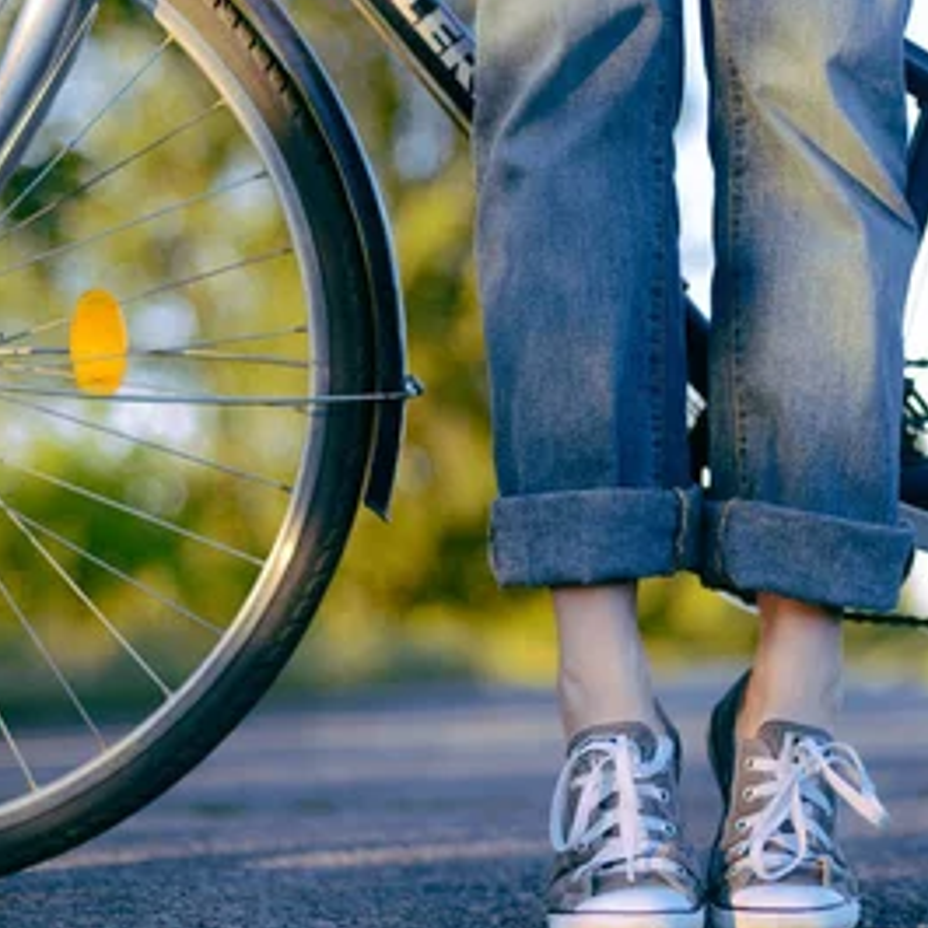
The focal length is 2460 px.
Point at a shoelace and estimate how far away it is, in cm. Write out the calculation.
Location: (793, 810)
Edges: (747, 859), (852, 751)
Size in the image = √((852 - 747)² + (859 - 751)²) = 151 px
Physical size ≈ 9.7 cm
Depth = focal length · physical size / size in the image = 2460 · 9.7 / 151 = 158.0 cm
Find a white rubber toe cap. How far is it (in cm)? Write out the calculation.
Location: (789, 898)
Edges: (730, 898), (849, 901)
Size in the image = √((849 - 730)² + (901 - 898)²) = 119 px
Physical size ≈ 7.4 cm
Depth = focal length · physical size / size in the image = 2460 · 7.4 / 119 = 153.0 cm
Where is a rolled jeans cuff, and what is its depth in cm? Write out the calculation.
Location: (803, 555)
Edges: (702, 541), (908, 569)
Size in the image = √((908 - 702)² + (569 - 541)²) = 208 px
Physical size ≈ 13.6 cm
Depth = focal length · physical size / size in the image = 2460 · 13.6 / 208 = 160.8 cm
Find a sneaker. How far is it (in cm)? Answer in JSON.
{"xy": [782, 828], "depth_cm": 157.6}
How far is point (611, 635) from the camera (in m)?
1.58
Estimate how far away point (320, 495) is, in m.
1.72
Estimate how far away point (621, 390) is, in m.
1.60
